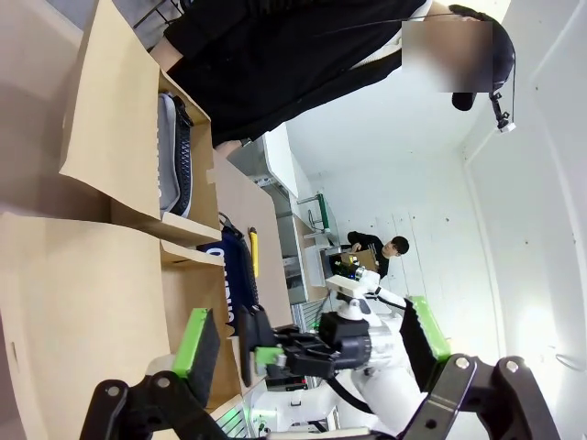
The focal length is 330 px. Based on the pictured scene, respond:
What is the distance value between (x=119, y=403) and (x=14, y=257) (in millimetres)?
200

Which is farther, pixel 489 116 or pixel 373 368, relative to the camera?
pixel 489 116

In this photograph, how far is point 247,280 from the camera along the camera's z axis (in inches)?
26.49

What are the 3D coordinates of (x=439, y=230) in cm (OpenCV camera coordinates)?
(154.7, 6.0, 328.6)

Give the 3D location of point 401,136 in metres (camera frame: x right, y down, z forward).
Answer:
(1.085, -0.892, 3.146)

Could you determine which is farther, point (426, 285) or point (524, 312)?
point (426, 285)

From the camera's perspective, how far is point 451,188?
11.077 ft

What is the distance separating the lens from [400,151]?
3.384 meters

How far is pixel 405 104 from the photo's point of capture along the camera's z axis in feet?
8.908

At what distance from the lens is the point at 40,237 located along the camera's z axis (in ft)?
0.723

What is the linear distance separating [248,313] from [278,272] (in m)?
0.747

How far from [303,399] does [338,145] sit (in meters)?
2.681

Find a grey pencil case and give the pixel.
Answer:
[171,151]

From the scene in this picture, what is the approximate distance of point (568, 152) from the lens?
5.780 feet

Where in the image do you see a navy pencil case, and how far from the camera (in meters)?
(236,275), 0.660 meters

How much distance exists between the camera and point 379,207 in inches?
136.23

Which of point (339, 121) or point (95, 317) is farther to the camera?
point (339, 121)

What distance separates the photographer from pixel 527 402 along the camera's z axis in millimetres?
70

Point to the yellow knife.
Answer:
[253, 251]

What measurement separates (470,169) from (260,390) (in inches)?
130.33
